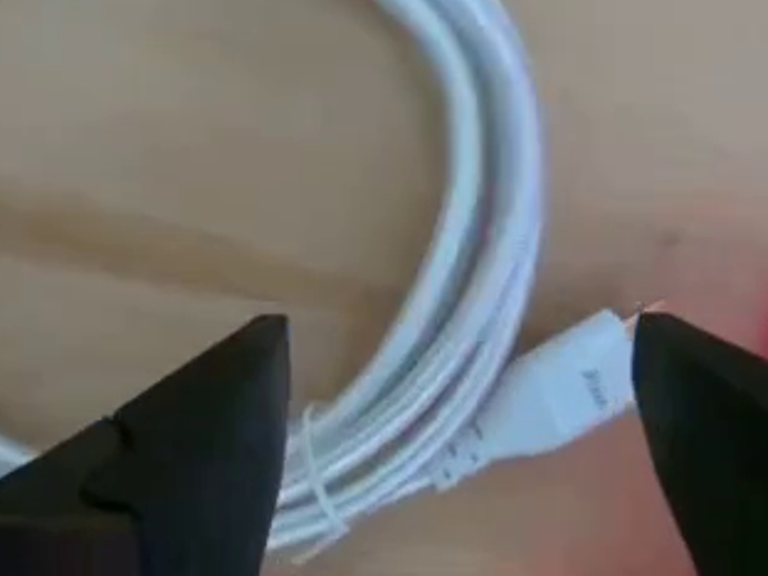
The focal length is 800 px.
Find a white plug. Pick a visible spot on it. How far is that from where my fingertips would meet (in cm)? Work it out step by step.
Where the fingertips would meet: at (458, 341), depth ~ 11.0 cm
White plug: at (561, 394), depth ~ 15.8 cm
Ahead = object depth - fingertip depth = 15.8 - 11.0 = 4.8 cm
Right of the fingertips ~ 2.5 cm
Down from the fingertips ~ 1.9 cm
Distance = sqrt(ahead**2 + right**2 + down**2) = sqrt(4.8**2 + 2.5**2 + 1.9**2) = 5.7 cm
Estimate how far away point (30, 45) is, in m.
0.143
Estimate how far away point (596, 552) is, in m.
0.181
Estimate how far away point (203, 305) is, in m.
0.157
